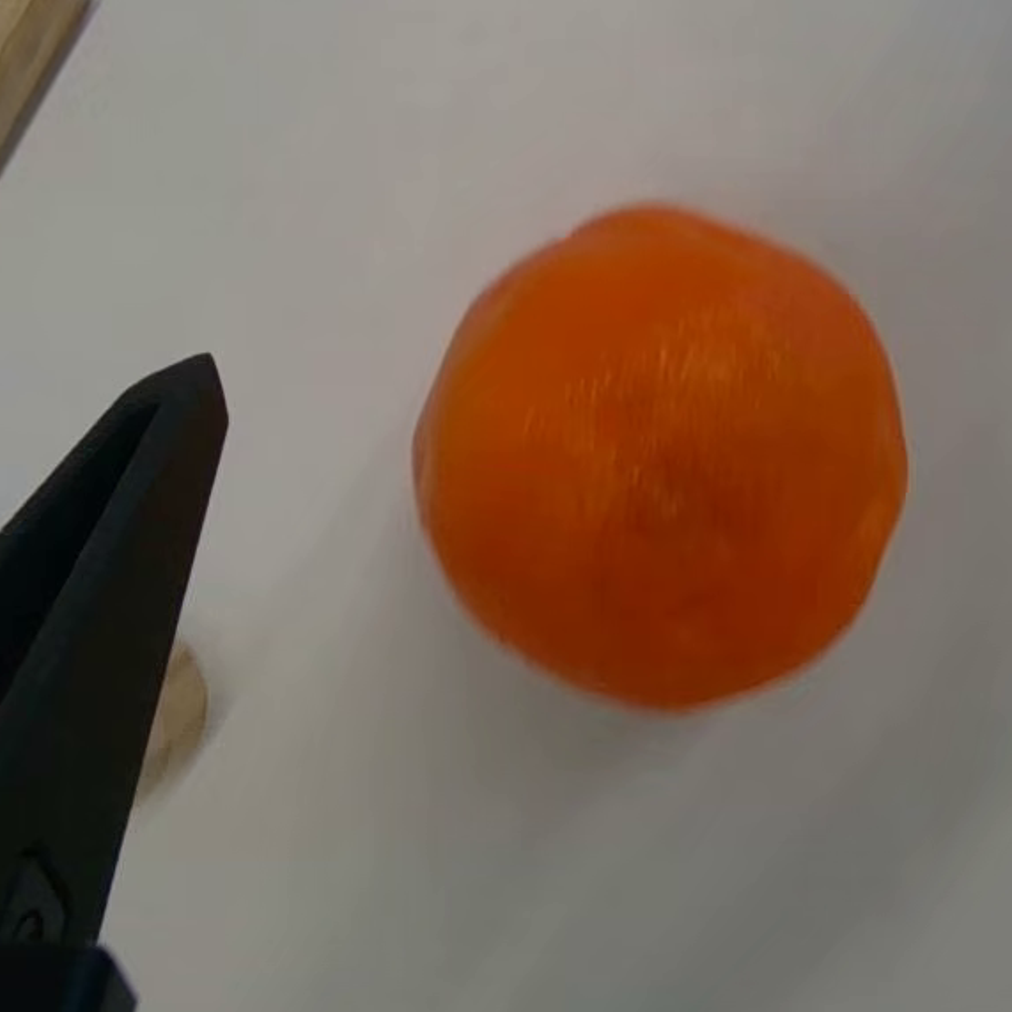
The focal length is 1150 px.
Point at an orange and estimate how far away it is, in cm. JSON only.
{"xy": [660, 458], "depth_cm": 14.1}
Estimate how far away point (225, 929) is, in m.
0.228
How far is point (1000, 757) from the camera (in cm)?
22.2
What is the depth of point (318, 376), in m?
0.214
